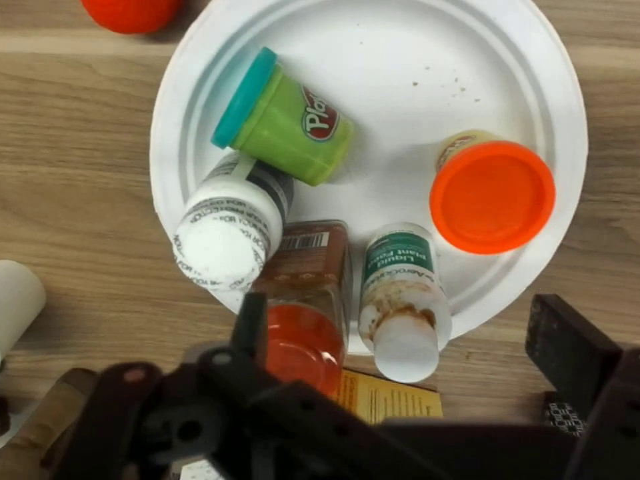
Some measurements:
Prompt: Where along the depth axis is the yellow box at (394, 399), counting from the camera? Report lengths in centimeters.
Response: Approx. 31.5 centimeters

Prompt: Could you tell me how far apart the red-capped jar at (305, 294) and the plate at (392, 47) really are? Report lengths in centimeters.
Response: Approx. 12.7 centimeters

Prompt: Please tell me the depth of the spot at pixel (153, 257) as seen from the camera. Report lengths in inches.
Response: Approx. 12.2 inches

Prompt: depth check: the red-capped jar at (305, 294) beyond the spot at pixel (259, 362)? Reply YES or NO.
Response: YES

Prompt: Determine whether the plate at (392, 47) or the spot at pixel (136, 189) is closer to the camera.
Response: The plate at (392, 47)

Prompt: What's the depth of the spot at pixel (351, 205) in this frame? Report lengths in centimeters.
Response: Approx. 27.8 centimeters

